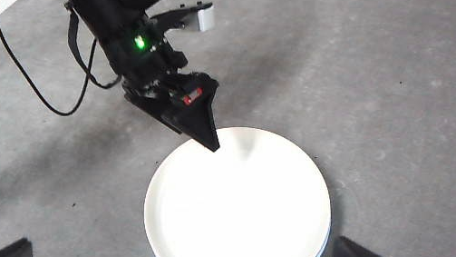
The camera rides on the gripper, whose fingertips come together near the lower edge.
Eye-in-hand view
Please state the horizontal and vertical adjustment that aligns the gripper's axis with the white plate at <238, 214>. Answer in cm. The alignment correction needed for the white plate at <238, 214> in the tool frame is 6.6 cm right and 16.8 cm down.
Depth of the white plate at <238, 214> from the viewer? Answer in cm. About 47.5 cm.
